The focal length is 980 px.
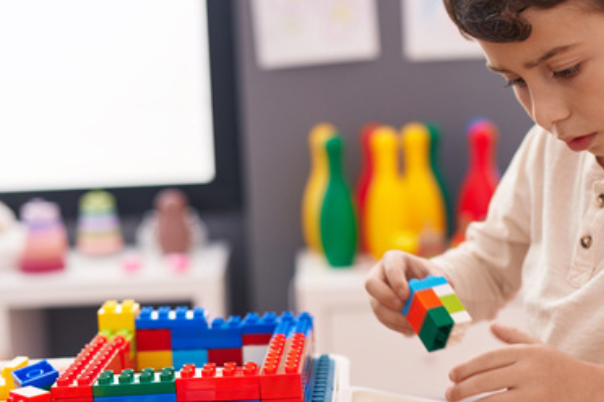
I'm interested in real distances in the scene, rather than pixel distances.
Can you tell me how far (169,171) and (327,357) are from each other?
5.05ft

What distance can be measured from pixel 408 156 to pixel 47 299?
2.62 ft

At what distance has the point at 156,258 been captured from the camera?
2236 mm

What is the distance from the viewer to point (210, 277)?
6.70 feet

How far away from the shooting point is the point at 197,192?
2404mm

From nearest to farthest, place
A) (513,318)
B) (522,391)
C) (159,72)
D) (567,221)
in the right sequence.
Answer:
(522,391), (567,221), (513,318), (159,72)

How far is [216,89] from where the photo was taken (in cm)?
235

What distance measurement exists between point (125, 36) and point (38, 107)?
27 cm

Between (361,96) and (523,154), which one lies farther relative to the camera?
(361,96)

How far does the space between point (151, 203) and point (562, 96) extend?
168cm

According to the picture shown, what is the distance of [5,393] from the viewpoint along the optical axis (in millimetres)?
853

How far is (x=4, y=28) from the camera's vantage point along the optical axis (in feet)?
7.78

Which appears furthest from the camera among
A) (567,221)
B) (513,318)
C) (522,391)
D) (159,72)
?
(159,72)

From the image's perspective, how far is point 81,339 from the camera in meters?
2.45

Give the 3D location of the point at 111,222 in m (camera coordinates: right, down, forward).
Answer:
(-0.43, 0.05, 2.27)

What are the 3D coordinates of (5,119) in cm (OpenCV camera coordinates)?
(-70, -20, 240)

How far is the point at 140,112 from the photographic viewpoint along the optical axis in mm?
2395

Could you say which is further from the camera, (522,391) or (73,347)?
(73,347)

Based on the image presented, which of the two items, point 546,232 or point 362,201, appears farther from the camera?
point 362,201

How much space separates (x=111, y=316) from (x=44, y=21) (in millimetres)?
1606

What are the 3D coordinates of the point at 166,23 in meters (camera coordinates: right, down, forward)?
(-0.32, -0.42, 2.35)

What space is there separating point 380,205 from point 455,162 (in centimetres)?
28

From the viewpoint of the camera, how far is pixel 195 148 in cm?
242
